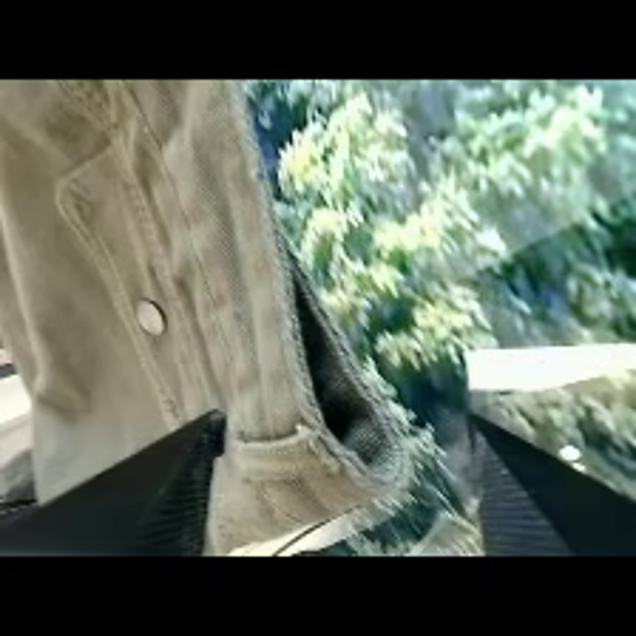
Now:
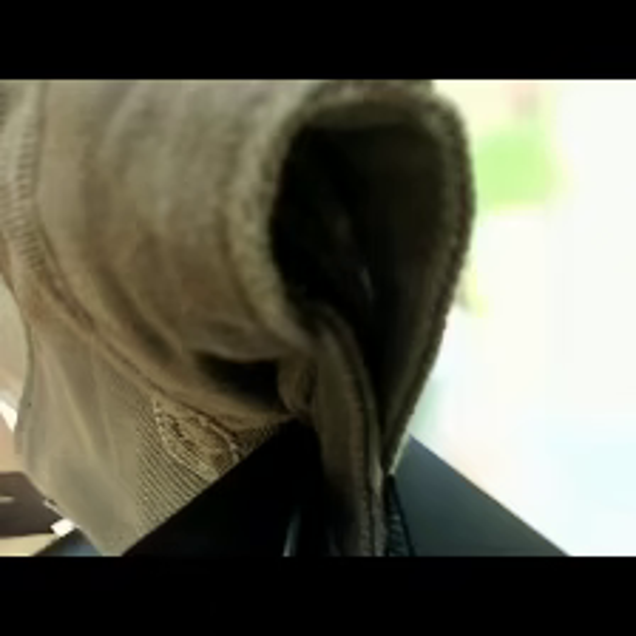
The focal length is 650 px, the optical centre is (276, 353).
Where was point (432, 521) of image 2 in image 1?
on the gripper
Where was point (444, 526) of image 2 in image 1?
on the gripper
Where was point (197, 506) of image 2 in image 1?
on the gripper
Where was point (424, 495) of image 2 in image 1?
on the gripper
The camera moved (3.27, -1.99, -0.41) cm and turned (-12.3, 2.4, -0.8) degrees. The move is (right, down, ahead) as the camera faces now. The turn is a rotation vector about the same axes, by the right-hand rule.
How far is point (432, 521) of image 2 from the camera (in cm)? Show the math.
Same point in image 1: it moves with the camera, so can't triangulate
Depth ~ 10.9 cm
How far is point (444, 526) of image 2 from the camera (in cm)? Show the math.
Same point in image 1: it moves with the camera, so can't triangulate
Depth ~ 10.7 cm
